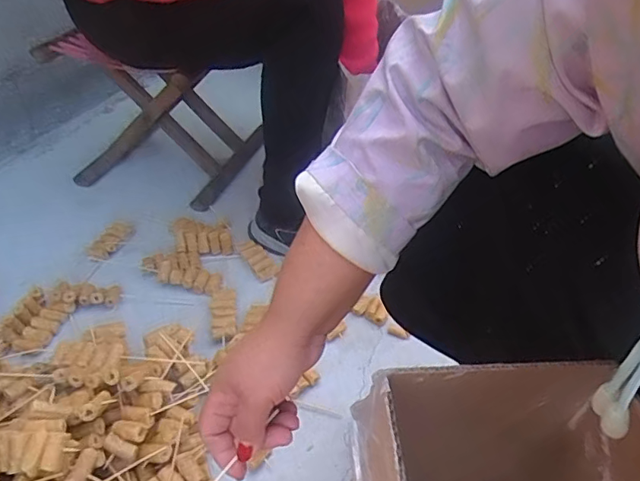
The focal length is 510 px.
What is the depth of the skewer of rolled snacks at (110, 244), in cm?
90.6
